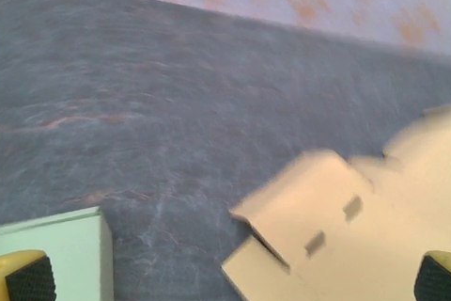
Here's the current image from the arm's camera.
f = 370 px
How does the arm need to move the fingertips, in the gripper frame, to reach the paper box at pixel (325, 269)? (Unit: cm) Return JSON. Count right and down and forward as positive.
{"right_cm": 6.6, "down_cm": 13.3, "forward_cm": 12.4}
